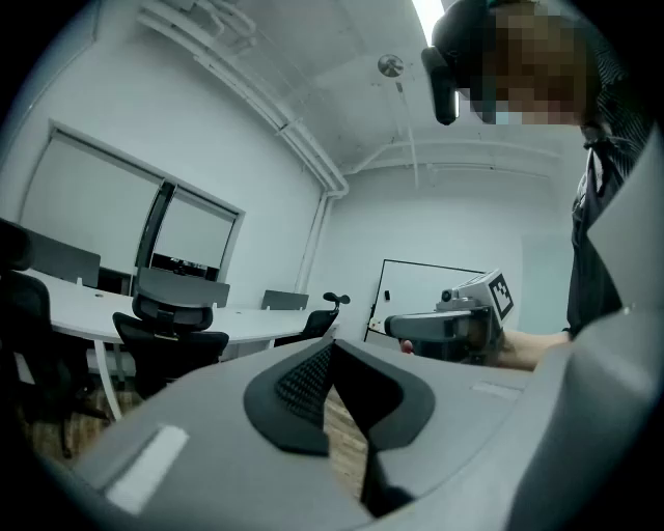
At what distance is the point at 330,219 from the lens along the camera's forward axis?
8.797 ft

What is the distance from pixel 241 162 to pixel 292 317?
184.3 centimetres

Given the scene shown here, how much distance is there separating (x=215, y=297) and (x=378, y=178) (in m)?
2.879

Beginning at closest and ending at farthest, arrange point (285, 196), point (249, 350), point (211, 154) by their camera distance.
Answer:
point (211, 154) < point (249, 350) < point (285, 196)

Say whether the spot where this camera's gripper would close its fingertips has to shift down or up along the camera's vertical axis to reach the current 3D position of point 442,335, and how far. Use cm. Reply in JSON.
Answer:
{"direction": "down", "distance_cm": 2.2}

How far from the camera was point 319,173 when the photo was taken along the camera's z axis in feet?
7.203

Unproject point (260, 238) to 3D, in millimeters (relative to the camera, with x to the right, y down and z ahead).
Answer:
(-828, -285, 1725)

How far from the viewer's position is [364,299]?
2129mm

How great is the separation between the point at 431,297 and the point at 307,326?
139.0cm

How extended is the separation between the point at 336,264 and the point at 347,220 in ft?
2.515

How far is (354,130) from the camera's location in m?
2.019

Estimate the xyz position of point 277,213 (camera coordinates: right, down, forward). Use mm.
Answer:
(-686, -624, 1873)

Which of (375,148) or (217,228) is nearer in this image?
(217,228)

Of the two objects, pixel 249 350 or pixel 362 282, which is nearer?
pixel 249 350

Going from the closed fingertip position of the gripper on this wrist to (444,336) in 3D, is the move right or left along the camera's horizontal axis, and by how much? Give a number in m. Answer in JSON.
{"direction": "right", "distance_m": 0.108}

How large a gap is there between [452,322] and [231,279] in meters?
1.779

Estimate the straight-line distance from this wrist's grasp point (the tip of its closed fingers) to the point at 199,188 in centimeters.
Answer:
169.3

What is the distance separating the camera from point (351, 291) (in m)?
2.230

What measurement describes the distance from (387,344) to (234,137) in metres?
2.858

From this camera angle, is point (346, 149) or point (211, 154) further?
point (346, 149)

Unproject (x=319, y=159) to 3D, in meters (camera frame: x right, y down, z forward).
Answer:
(-0.184, -1.486, 2.008)

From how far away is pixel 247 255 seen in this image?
1.600 m

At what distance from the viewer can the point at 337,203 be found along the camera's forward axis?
2.696m

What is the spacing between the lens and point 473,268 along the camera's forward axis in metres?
1.583

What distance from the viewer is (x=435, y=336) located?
0.444ft

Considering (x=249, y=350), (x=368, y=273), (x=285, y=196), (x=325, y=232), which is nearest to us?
(x=249, y=350)

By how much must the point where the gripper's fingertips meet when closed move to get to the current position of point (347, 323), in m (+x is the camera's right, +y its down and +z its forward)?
(0.210, 0.820, 2.042)
